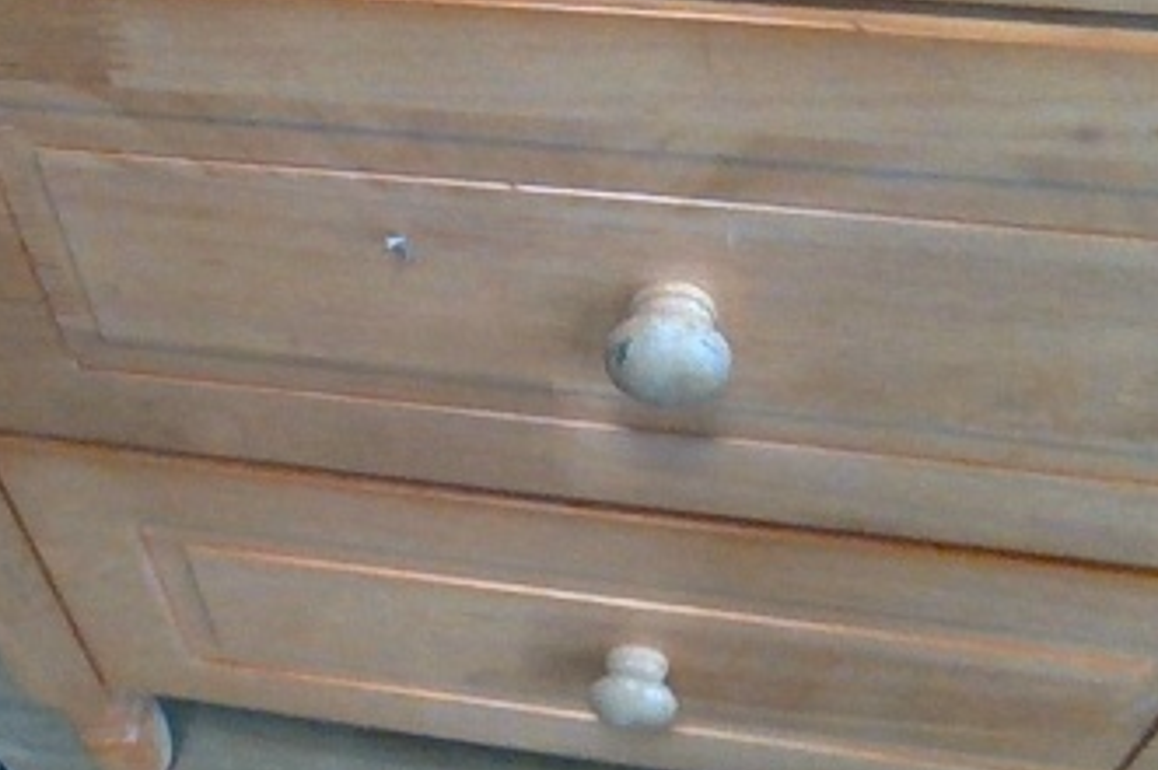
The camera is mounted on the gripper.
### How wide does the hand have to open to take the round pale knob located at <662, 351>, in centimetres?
2.3 cm

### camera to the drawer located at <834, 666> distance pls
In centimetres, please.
39.1 cm

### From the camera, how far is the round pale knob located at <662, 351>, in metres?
0.274 m

